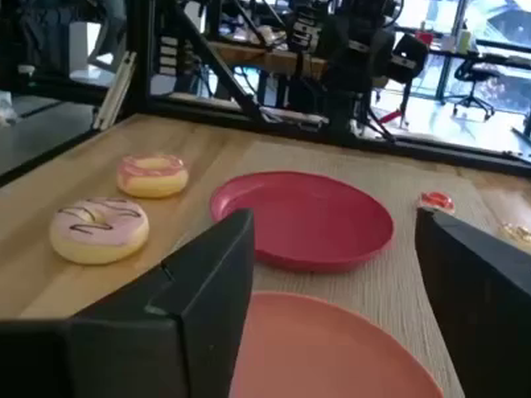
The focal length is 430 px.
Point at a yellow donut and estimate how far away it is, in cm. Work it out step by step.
Pixel: (152, 177)
Opposite edges: (118, 176), (188, 176)
Span in pixels = 188 - 118 = 70 px
Physical span ≈ 7.6 cm
Depth = focal length · physical span / span in pixels = 430 · 7.6 / 70 = 46.7 cm
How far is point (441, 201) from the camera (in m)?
0.591
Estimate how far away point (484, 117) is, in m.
4.395
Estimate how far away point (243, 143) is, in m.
0.703
